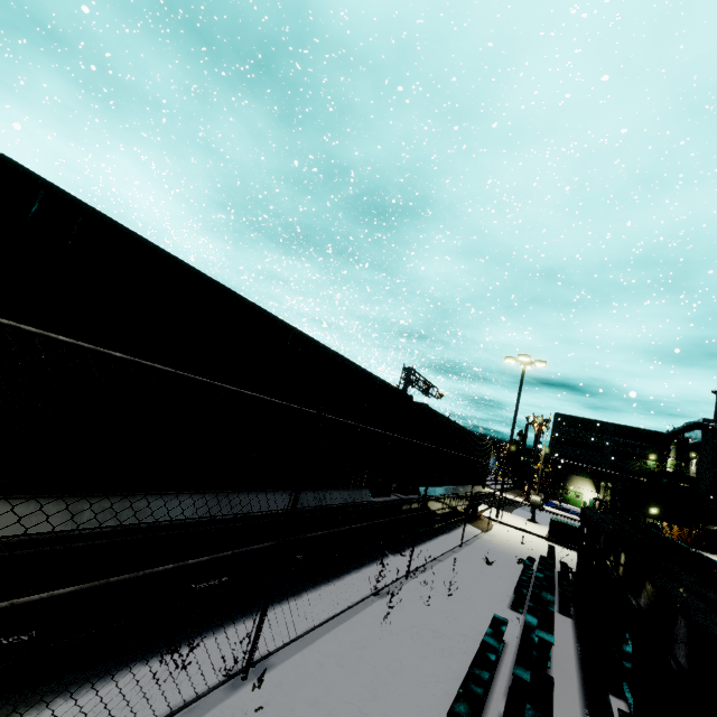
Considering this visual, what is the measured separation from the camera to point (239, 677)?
4004 mm

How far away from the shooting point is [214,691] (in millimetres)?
3727

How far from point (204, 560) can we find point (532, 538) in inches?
787

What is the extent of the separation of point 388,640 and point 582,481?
68050mm

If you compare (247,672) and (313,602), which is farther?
(313,602)

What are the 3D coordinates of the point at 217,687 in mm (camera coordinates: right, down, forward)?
(-1462, 3420, 3729)

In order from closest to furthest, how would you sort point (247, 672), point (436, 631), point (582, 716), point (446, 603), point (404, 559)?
point (247, 672) < point (582, 716) < point (436, 631) < point (446, 603) < point (404, 559)

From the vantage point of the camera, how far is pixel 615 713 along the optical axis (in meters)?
5.40

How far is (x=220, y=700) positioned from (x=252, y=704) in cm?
34

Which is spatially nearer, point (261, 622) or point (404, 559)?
point (261, 622)

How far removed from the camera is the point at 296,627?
516cm

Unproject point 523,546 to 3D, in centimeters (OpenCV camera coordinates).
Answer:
(737, 837, 1599)

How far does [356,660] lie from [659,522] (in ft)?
178

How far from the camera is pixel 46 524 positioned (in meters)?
2.88

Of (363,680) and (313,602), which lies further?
(313,602)

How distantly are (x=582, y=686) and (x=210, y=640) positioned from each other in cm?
602

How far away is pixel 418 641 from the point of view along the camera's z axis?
5.88 metres

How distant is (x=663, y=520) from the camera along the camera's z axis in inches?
1678

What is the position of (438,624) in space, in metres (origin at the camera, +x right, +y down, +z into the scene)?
(1.48, 4.92, 6.63)

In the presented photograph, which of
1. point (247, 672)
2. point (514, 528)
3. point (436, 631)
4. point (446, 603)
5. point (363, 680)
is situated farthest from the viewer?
point (514, 528)

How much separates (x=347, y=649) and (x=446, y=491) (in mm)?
8684

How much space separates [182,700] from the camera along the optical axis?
347 cm

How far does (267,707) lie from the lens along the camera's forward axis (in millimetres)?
3795
